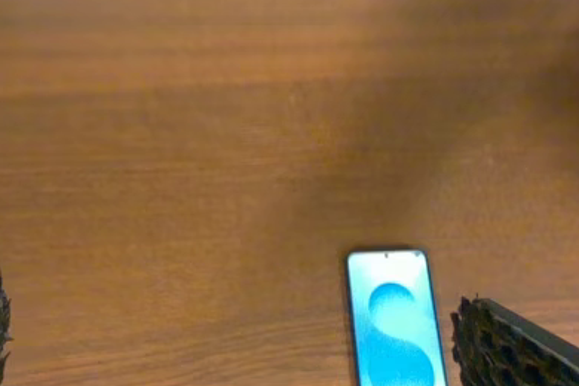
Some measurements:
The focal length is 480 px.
**Question:** If the hand keeps moving straight where it points, how far until the fingertips are level with the phone near (397, 342)? Round it.
**Answer:** 9 inches

**Question:** The phone near (397, 342) is the target. How far do I shift sideways and vertically to align? Round it.
**Answer:** 5 inches to the right, 10 inches down

